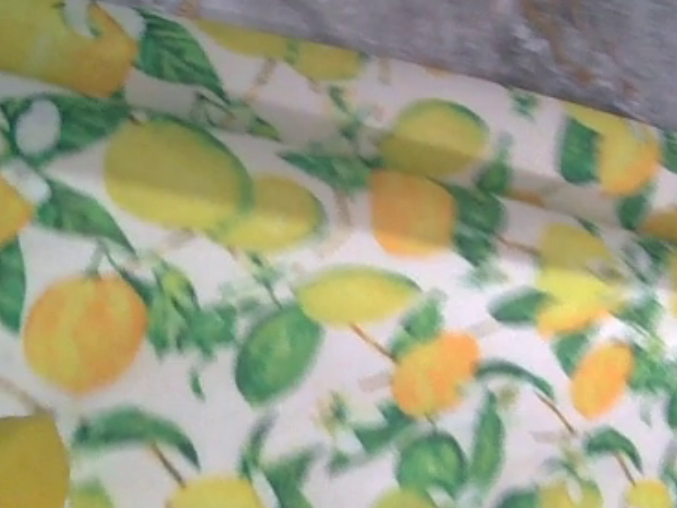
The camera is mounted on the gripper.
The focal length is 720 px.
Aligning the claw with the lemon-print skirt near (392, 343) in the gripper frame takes 6 millimetres left and 30 millimetres down.
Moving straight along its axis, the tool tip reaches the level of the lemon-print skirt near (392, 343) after 62 millimetres.
